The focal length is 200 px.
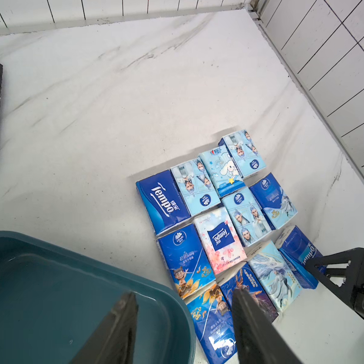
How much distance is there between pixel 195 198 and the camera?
11.27 inches

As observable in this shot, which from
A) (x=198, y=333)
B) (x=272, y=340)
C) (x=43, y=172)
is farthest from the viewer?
(x=43, y=172)

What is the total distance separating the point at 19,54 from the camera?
317mm

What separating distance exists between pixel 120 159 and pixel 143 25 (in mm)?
281

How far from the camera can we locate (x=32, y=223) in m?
0.250

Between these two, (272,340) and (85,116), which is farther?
(85,116)

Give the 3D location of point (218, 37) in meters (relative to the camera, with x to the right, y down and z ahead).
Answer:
(0.080, -0.301, 0.456)

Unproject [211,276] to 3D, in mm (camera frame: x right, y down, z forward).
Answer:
(37, 111, 256)

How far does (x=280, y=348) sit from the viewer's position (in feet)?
0.207

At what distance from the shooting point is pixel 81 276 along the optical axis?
0.243 meters

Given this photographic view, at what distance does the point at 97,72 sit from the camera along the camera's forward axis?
34.4 cm

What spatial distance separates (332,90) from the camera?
472 mm

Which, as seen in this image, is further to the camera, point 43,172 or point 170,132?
point 170,132

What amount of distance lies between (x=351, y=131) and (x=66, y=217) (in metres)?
0.590

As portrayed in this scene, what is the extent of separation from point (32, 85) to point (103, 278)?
0.286 meters

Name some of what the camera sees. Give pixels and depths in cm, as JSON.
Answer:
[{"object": "dark teal storage box", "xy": [20, 300], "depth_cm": 22.2}, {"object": "dark blue packet", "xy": [300, 255], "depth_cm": 29.6}]

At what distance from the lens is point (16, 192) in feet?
0.839

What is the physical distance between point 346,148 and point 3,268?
25.99 inches
